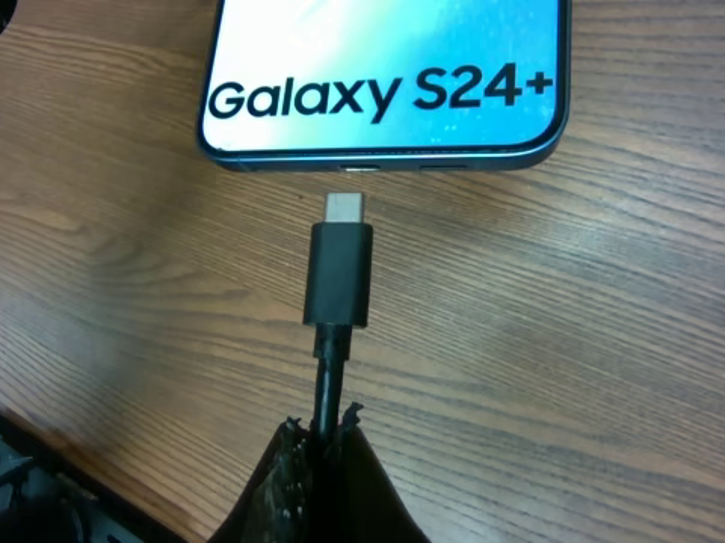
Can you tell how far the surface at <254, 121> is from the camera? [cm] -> 10.1 cm.
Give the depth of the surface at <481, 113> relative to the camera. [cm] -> 9.1 cm.
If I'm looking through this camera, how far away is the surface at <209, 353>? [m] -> 0.370 m.
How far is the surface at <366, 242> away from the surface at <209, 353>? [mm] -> 308 mm.
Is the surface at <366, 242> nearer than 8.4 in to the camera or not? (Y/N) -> Y.
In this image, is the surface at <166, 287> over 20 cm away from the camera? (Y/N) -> Y.
